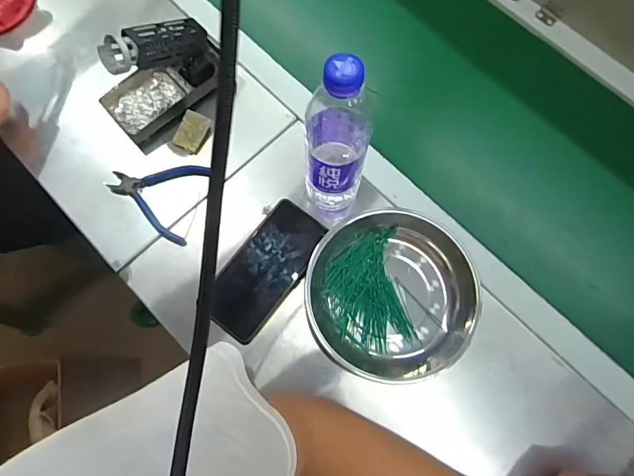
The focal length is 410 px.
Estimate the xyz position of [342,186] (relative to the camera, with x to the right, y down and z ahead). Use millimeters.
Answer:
(27, -56, 445)

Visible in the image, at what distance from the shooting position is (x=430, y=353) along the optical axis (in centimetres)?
46.1

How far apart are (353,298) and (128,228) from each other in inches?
11.48

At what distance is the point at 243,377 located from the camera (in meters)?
0.325

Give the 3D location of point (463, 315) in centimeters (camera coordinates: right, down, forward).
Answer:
(16.4, 8.7, 46.4)

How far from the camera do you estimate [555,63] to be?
62.3cm

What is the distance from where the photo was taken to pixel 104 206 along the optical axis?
515 mm

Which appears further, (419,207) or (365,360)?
(419,207)

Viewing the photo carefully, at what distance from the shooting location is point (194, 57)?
0.517 metres

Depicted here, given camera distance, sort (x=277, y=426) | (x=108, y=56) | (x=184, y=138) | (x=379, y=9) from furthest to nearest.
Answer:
(x=379, y=9) → (x=184, y=138) → (x=108, y=56) → (x=277, y=426)

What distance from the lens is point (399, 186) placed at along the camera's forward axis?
20.92 inches

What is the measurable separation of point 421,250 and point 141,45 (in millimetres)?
392

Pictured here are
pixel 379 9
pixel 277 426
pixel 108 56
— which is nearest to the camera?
pixel 277 426

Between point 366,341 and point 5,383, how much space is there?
1.071 meters

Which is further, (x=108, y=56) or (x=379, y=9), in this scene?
(x=379, y=9)

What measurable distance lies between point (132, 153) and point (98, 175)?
5.3cm

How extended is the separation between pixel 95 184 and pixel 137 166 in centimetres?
5.5

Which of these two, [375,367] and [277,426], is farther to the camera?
[375,367]

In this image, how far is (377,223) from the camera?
508 millimetres

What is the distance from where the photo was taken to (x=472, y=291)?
1.514ft

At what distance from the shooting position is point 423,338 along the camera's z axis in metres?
0.476

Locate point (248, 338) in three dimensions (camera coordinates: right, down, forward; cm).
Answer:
(-7.8, 11.4, 47.2)

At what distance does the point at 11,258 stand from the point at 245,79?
3.303 ft
